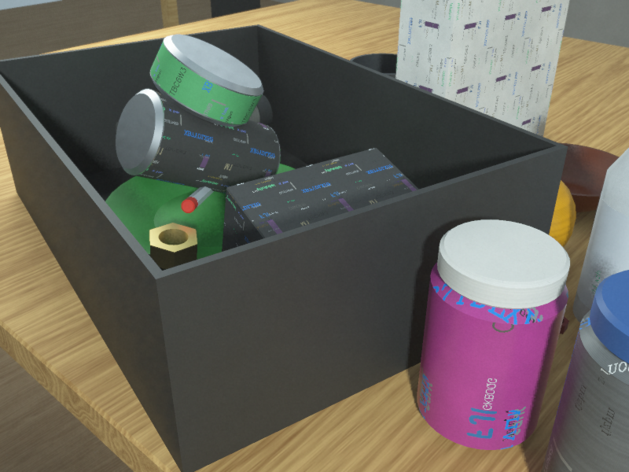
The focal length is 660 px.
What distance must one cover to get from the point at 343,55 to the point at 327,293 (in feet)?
2.460

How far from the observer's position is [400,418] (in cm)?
36.5

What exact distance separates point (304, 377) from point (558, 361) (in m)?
0.167

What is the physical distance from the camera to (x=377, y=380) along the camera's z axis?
15.27 inches

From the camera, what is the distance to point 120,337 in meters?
0.370

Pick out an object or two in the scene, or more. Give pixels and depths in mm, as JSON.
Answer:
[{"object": "jar", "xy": [491, 332], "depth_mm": 301}, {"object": "pencil", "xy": [196, 199], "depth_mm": 488}]

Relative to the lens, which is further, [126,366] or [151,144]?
[151,144]

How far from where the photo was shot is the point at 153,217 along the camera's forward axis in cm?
54.8

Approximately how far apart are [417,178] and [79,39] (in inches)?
149.33

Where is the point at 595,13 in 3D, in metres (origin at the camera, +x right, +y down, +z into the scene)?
(1.392, -1.100, 3.245)

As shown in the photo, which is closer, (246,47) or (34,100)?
(34,100)

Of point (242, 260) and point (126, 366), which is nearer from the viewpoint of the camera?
point (242, 260)

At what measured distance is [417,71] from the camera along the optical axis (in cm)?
55.4

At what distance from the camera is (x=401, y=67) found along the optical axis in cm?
56.7

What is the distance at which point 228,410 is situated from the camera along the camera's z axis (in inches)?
12.89

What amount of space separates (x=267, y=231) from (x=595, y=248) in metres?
0.207

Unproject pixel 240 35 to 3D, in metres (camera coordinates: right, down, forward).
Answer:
(-0.074, -0.200, 0.656)

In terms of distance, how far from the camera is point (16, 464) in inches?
46.64
